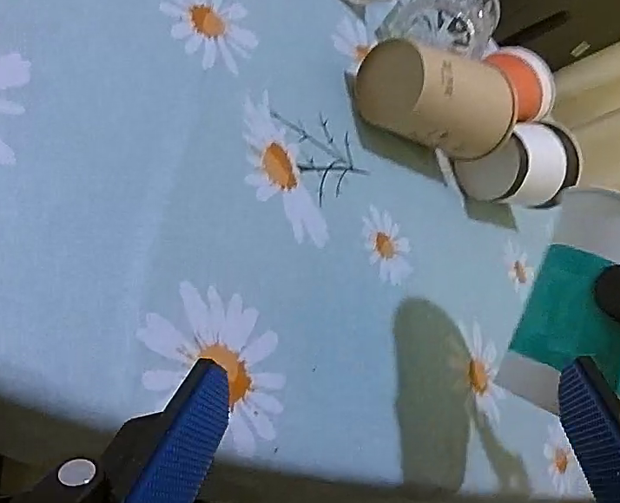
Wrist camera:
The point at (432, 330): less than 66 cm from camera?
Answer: Yes.
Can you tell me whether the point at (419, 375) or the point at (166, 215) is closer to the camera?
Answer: The point at (166, 215).
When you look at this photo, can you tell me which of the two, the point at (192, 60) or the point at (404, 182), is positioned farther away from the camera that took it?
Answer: The point at (404, 182).
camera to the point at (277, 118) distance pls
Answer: 24.4 cm.
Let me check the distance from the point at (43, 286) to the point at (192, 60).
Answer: 11.8 cm.
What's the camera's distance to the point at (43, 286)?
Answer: 14.3 cm.
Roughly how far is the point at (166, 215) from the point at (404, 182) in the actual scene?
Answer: 16.9 cm.
